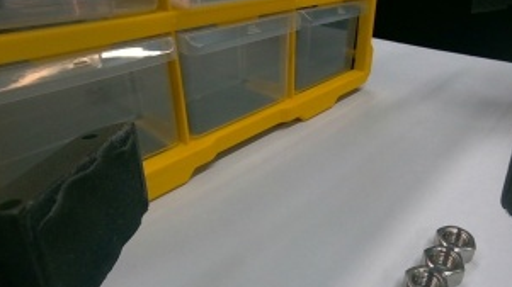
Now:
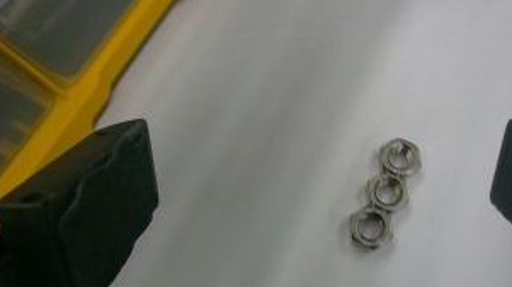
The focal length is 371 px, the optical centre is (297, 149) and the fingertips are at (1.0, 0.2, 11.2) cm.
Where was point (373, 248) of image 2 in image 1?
out of view
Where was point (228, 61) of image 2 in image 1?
[310, 163]
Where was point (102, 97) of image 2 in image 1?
[209, 157]
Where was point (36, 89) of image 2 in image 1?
[173, 130]
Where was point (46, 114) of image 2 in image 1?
[167, 149]
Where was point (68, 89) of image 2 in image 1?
[192, 140]
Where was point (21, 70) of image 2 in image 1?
[176, 115]
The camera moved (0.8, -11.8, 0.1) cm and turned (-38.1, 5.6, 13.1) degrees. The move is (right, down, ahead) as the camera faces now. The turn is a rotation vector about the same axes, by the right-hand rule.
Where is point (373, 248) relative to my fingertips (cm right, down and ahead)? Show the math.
Match in image 1: out of view, so can't triangulate
Depth by eye ≈ 19.4 cm
Right of the camera = (x - centre x) × depth / focal length = (373 - 297) × 19.4 / 371 = 4.0 cm
Down from the camera = (y - centre y) × depth / focal length = (248 - 149) × 19.4 / 371 = 5.2 cm
Offset = (right, down, depth) - fingertips = (4.0, 5.2, 19.4) - (1.0, 0.2, 11.2) = (3.0, 5.0, 8.2) cm
Is that point where the fingertips would close? no
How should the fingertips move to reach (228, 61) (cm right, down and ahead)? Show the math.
Match in image 1: (310, 163)
Lens distortion: small
With the camera's turn undone = (310, 163) rotated by (38.1, -5.6, -13.1) degrees = (241, -117)
Parallax in y = -117 - 61 = -178 px
Pixels from centre = -117 - 149 = -266 px
Depth = (focal length × move down - pixels from centre × move ahead) / parallax = (371 × (-11.8) - (-266) × 0.1) / (-178) = (-4377.8 - (-26.6)) / (-178) = -4351.2 / (-178) = 24.4 cm
Right of the camera = (x - centre x) × depth / focal length = (228 - 297) × 24.4 / 371 = -4.5 cm
Down from the camera = (y - centre y) × depth / focal length = (61 - 149) × 24.4 / 371 = -5.8 cm
Offset = (right, down, depth) - fingertips = (-4.5, -5.8, 24.4) - (1.0, 0.2, 11.2) = (-5.5, -6.0, 13.2) cm
Is that point where the fingertips would close? no
